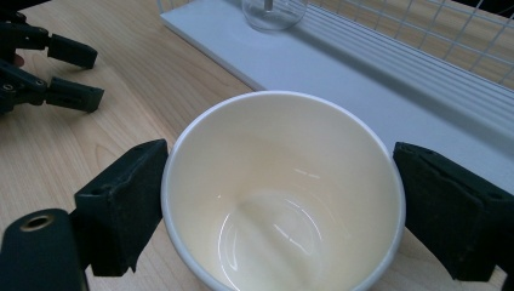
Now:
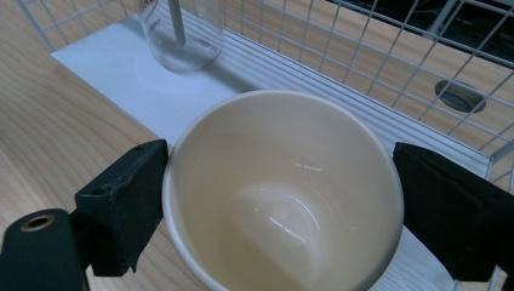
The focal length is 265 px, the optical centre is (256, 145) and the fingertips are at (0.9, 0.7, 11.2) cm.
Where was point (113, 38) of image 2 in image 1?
[210, 4]
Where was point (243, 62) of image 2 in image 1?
[321, 27]
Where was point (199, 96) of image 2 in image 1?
[278, 52]
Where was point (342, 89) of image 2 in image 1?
[418, 53]
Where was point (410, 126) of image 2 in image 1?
[489, 86]
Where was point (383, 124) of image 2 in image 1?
[456, 89]
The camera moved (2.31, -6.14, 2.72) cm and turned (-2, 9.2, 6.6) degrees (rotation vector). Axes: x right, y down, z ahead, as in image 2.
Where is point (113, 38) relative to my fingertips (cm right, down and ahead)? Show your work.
In image 1: (210, 4)
Lens distortion: small
Without the rotation = (210, 4) rotated by (2, -9.2, -6.6) degrees = (145, -6)
Disparity in y = -6 - 38 = -44 px
Pixels from centre = -6 - 145 = -151 px
Depth = (focal length * move down - pixels from centre * move ahead) / disparity = (265 * (-6.14) - (-151) * 2.72) / (-44) = (-1627.1 - (-410.72)) / (-44) = -1216.38 / (-44) = 27.6 cm
Right of the camera ~ -15.1 cm
Down from the camera ~ -11.3 cm
Offset = (right, down, depth) - fingertips = (-15.1, -11.3, 27.6) - (0.9, 0.7, 11.2) = (-16.0, -12.0, 16.4) cm
Would the fingertips close on that exact spot? no
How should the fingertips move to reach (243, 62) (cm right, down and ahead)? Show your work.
In image 1: (321, 27)
Lens distortion: small
Without the rotation = (321, 27) rotated by (2, -9.2, -6.6) degrees = (264, 14)
Disparity in y = 14 - 62 = -48 px
Pixels from centre = 14 - 145 = -131 px
Depth = (focal length * move down - pixels from centre * move ahead) / disparity = (265 * (-6.14) - (-131) * 2.72) / (-48) = (-1627.1 - (-356.32)) / (-48) = -1270.78 / (-48) = 26.5 cm
Right of the camera = (x - centre x) * depth / focal length = (243 - 256) * 26.5 / 265 = -1.3 cm
Down from the camera = (y - centre y) * depth / focal length = (62 - 145) * 26.5 / 265 = -8.3 cm
Offset = (right, down, depth) - fingertips = (-1.3, -8.3, 26.5) - (0.9, 0.7, 11.2) = (-2.2, -9.0, 15.3) cm
Would the fingertips close on that exact spot? no
